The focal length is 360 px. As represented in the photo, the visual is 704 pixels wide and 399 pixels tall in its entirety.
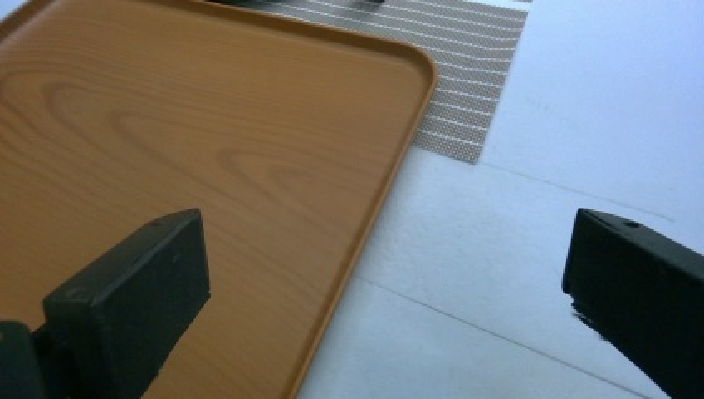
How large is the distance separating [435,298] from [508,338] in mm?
37

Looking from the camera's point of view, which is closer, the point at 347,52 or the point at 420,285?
the point at 420,285

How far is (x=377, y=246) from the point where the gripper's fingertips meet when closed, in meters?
0.085

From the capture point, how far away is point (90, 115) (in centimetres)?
26.3

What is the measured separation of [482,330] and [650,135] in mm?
157

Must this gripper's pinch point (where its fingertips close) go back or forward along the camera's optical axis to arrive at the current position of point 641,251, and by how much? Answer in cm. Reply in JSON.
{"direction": "back", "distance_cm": 4.1}

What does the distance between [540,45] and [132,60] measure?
12.30 inches

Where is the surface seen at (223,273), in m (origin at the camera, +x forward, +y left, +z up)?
(0.192, 0.068, -0.040)

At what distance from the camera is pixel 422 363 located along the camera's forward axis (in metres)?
0.164

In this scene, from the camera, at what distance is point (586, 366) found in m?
0.159

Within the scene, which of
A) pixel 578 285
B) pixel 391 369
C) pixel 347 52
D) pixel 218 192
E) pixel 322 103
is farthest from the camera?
pixel 347 52

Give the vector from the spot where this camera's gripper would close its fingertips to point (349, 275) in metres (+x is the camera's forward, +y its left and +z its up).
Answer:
(0.063, 0.010, -0.030)

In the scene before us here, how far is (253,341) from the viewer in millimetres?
173

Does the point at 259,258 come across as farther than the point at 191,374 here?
Yes

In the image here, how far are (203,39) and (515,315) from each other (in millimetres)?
297

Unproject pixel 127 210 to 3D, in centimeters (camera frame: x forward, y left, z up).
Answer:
(22.0, 13.7, -0.7)

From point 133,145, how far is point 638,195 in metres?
0.310

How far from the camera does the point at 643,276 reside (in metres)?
0.071

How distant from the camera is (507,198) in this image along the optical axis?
201 millimetres

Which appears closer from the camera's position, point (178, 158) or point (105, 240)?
point (105, 240)

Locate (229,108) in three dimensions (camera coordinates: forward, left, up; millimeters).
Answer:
(251, 85, 63)

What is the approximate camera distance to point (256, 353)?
0.171 meters

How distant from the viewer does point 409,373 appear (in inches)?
6.40

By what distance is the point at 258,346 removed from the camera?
0.564ft

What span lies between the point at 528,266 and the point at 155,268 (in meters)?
0.172

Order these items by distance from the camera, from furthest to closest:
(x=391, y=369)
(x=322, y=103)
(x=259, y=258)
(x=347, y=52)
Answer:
(x=347, y=52) > (x=322, y=103) > (x=259, y=258) > (x=391, y=369)

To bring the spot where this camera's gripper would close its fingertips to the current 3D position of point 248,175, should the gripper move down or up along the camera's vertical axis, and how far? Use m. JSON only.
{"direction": "up", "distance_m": 0.021}
